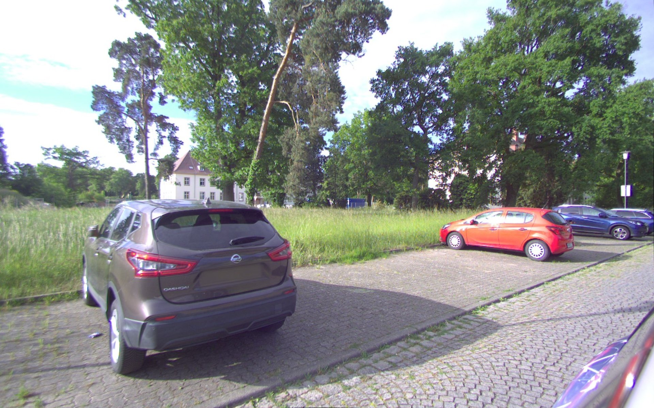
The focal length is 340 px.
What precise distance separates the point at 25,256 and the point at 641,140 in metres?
76.5

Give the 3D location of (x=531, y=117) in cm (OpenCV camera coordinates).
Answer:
(2061, -786, 3333)

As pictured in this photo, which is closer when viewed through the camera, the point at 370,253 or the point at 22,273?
the point at 22,273

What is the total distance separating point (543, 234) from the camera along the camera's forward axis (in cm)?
956

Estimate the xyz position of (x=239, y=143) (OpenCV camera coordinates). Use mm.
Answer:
(-8160, -5399, 33412)

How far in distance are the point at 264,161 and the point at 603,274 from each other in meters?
25.7

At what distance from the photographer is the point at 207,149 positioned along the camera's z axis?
29434 millimetres

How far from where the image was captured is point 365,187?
6118cm

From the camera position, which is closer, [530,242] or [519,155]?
[530,242]

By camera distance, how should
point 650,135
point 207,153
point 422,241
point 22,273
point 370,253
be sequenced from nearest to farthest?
point 22,273 < point 370,253 < point 422,241 < point 207,153 < point 650,135

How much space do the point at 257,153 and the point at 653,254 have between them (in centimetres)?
2417

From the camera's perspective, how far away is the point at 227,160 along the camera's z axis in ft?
99.6

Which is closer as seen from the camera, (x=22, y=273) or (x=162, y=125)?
(x=22, y=273)

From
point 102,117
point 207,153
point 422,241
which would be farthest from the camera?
point 102,117

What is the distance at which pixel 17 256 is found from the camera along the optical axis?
19.1ft

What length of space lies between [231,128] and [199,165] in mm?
6679

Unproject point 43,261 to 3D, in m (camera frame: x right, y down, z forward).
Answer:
(-5.05, 1.07, 6.11)

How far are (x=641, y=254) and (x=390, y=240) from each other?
8.04 meters

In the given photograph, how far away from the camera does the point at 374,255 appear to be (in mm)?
9691

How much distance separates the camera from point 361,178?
57.1 m

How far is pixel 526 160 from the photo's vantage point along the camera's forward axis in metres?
34.2

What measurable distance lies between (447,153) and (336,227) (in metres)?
24.2

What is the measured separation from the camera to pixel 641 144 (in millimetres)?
54159
